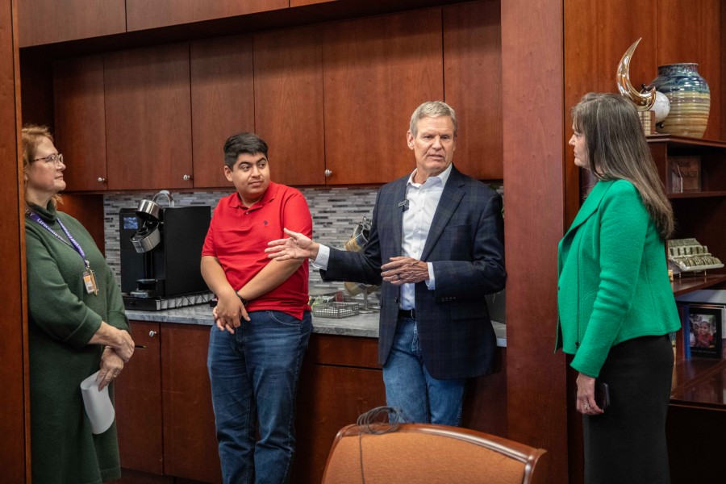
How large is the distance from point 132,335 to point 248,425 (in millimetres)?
844

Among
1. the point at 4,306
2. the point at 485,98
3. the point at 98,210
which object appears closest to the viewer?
the point at 4,306

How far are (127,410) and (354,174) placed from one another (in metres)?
1.54

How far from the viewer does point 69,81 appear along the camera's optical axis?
175 inches

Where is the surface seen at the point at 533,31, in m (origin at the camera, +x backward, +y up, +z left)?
(-2.66, 0.70, -0.57)

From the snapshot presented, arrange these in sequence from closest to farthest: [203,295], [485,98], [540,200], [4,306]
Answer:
1. [4,306]
2. [540,200]
3. [485,98]
4. [203,295]

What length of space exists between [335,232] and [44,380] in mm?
1918

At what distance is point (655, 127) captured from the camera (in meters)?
2.90

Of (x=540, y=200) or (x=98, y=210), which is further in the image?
(x=98, y=210)

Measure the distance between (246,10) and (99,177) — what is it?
4.69ft

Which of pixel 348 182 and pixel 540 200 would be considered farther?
pixel 348 182

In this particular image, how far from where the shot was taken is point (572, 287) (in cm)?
225

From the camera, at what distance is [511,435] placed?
9.15 feet

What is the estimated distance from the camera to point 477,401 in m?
2.96

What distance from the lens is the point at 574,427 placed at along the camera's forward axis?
269cm

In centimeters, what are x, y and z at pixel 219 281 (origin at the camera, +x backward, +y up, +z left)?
(-318, -16, 57)

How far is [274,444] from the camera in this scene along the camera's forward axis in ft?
10.3

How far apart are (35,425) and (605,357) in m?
1.67

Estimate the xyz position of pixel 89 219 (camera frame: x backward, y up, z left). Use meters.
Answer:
(-4.72, 0.13, 1.61)

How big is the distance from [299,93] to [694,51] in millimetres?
1799

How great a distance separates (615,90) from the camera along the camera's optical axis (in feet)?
9.62

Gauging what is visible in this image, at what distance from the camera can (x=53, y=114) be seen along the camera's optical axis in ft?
14.8
